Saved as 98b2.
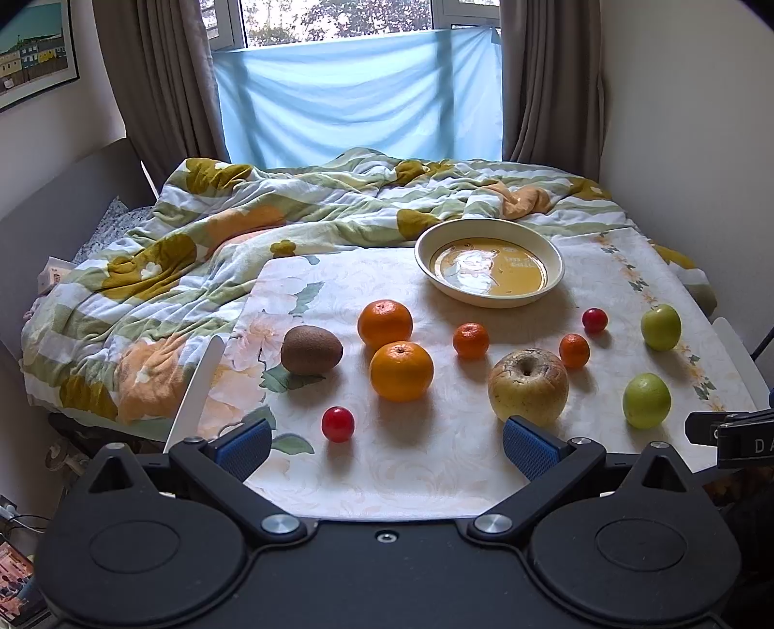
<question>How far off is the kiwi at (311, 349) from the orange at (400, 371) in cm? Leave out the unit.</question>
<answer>9.3</answer>
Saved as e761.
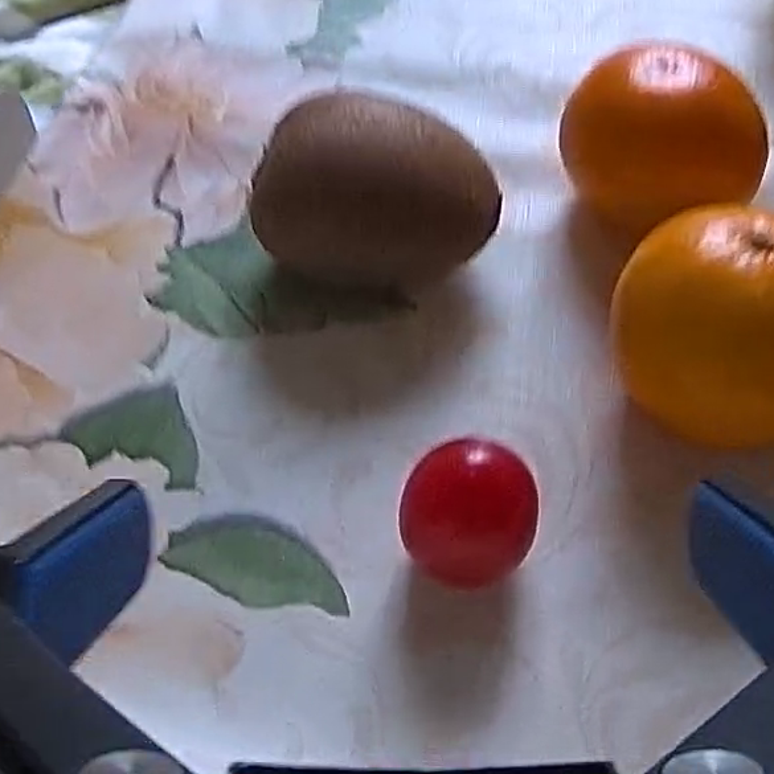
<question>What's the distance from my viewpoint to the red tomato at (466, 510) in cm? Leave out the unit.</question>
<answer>18.6</answer>
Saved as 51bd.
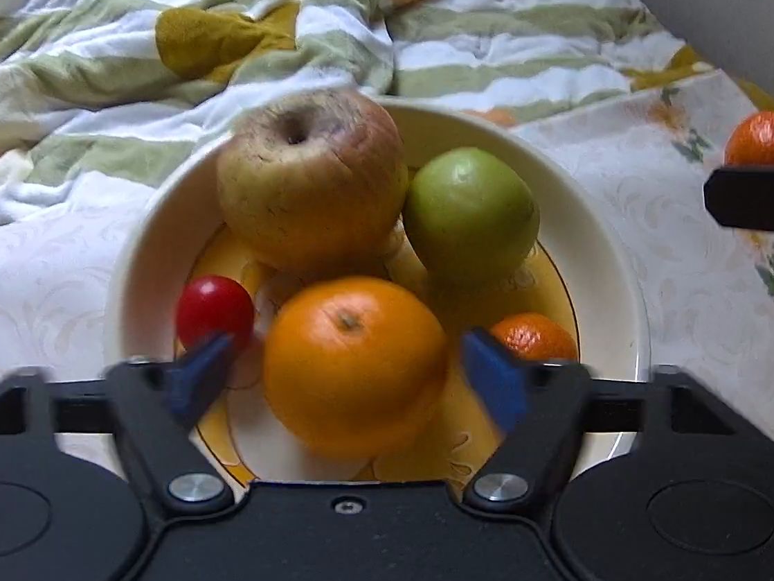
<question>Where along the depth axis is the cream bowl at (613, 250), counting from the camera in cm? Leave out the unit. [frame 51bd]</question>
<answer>18.6</answer>
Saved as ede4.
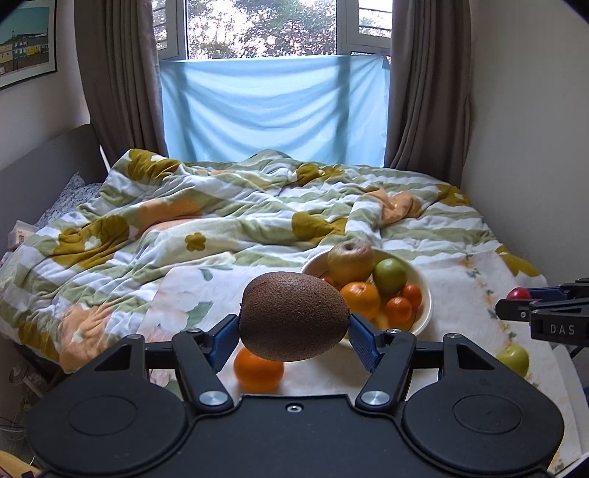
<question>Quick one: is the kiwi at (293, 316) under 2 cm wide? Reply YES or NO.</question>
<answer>NO</answer>
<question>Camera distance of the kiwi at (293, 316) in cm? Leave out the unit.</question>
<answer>12.5</answer>
